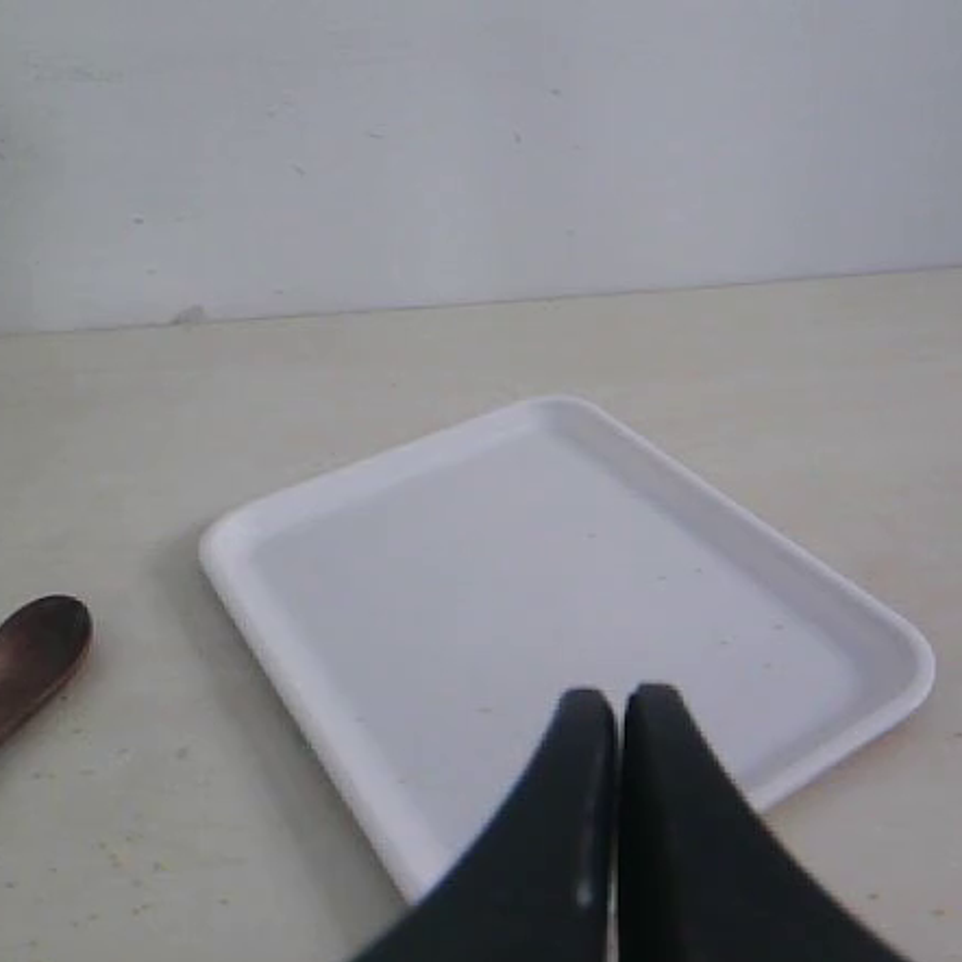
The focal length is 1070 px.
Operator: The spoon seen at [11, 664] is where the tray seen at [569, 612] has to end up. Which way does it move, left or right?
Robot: left
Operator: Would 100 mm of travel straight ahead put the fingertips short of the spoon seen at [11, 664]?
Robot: Yes.
